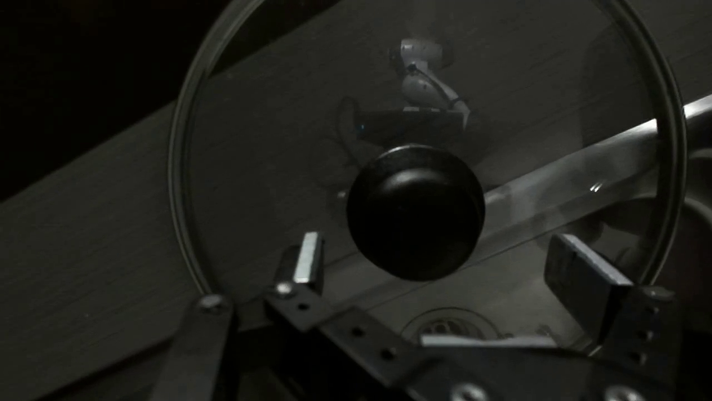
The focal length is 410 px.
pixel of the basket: not in the image
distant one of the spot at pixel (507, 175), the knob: spot at pixel (507, 175)
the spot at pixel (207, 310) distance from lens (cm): 10.3
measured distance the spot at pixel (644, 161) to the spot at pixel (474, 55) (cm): 10.2
